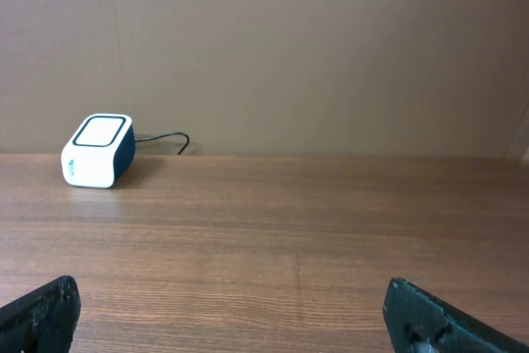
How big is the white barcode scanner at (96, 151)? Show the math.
True span ≈ 11.3 cm
Edge pixels: (63, 151), (134, 151)
Span in pixels = 134 - 63 = 71 px
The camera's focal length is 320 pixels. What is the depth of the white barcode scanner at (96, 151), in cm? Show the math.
Distance from the camera = focal length × true span / span in pixels = 320 × 11.3 / 71 = 50.9 cm
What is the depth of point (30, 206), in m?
0.466
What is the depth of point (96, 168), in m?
0.497
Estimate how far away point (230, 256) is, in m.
0.370
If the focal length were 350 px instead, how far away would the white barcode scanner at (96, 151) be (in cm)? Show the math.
Distance from the camera = focal length × true span / span in pixels = 350 × 11.3 / 71 = 55.7 cm
